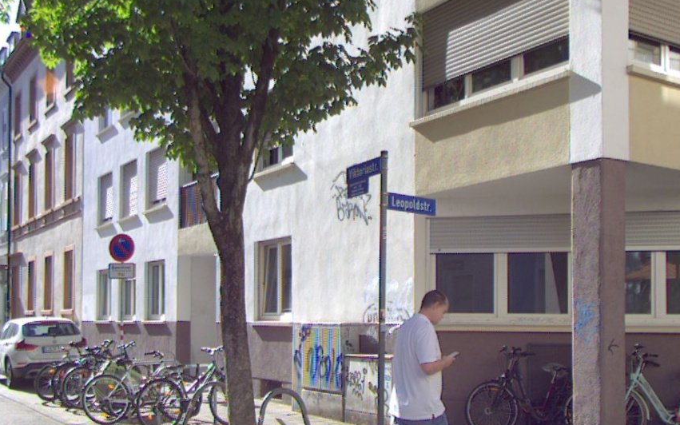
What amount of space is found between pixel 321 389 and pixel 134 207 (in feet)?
32.5

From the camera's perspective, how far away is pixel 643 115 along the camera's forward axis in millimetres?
8975

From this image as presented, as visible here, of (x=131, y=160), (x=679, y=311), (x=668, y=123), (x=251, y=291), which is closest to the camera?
(x=668, y=123)

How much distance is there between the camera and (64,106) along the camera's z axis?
28.0 ft

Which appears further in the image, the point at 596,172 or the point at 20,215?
the point at 20,215

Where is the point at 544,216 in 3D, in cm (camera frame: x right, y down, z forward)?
(269, 7, 1075)

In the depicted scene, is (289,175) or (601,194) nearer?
(601,194)

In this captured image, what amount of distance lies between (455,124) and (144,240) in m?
11.0

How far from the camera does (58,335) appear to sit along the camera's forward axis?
55.8 feet

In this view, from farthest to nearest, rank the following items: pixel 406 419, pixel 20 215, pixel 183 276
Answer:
1. pixel 20 215
2. pixel 183 276
3. pixel 406 419

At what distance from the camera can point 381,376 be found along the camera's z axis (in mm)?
6029

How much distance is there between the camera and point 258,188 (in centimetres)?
1433

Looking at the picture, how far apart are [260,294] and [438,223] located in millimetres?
4668

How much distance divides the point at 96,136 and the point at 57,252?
5227 mm

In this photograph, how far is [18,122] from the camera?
31.6 meters

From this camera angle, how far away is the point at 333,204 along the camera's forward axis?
40.3ft

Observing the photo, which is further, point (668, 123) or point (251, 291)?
point (251, 291)

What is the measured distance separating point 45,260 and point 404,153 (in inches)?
807

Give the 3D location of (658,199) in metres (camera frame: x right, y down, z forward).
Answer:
(4.04, -0.14, 10.45)

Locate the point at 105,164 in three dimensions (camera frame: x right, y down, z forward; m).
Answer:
(-6.69, -1.29, 22.18)

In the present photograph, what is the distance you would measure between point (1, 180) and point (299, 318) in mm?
26989

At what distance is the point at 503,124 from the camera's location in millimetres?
9524

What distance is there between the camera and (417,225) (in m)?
10.9
